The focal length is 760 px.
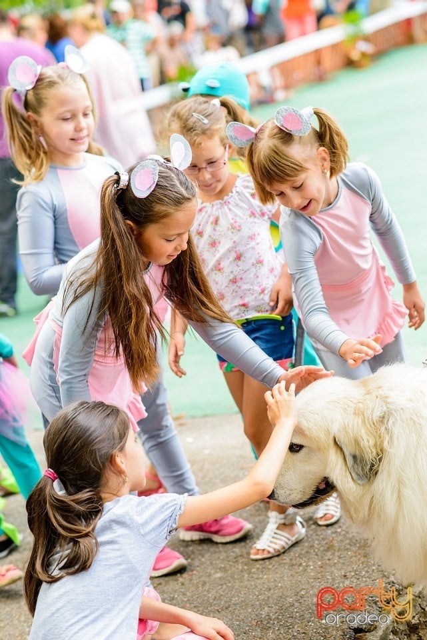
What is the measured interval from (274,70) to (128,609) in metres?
12.6

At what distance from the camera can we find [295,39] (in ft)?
51.3

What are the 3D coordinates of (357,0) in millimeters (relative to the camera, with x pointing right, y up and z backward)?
(3088, 6854, -16312)

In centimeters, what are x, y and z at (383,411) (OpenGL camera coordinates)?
(52, -28, -234)

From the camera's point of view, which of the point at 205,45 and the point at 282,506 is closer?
the point at 282,506

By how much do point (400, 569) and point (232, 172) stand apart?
5.78 feet

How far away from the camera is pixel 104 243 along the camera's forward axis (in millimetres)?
2389

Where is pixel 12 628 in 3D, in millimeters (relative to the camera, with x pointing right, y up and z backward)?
(-810, -1241, -3062)

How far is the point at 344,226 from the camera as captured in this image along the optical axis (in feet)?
9.54

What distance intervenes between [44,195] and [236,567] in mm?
1753

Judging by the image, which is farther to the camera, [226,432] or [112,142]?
[112,142]

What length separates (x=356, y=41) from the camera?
570 inches

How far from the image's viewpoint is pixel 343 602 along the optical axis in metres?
2.75

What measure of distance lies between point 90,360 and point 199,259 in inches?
21.6

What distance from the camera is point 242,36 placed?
609 inches

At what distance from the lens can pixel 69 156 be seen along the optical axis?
131 inches

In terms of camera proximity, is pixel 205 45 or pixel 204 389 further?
pixel 205 45

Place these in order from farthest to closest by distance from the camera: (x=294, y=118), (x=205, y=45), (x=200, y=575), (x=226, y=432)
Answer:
(x=205, y=45)
(x=226, y=432)
(x=200, y=575)
(x=294, y=118)

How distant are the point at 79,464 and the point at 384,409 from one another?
932mm

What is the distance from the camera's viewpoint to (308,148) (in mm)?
2758

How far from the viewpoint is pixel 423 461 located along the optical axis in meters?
2.25

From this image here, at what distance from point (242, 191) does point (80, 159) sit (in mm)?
744

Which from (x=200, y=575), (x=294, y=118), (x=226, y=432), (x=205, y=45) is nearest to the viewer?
(x=294, y=118)
